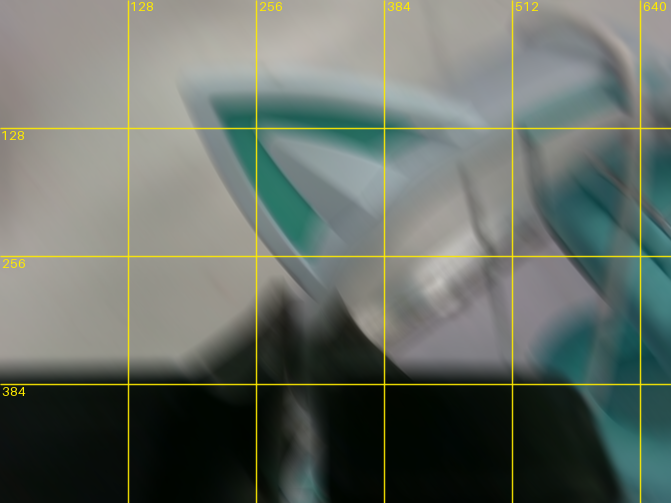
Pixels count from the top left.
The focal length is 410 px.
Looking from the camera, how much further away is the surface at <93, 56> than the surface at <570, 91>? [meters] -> That's about 0.258 m.
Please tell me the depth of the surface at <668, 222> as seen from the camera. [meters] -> Estimated at 0.095 m.
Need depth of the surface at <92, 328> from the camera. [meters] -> Approximately 0.347 m.
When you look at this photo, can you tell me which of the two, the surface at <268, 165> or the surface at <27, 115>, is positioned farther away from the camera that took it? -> The more distant is the surface at <27, 115>.
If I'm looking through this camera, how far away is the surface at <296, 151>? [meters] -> 0.079 m, roughly.
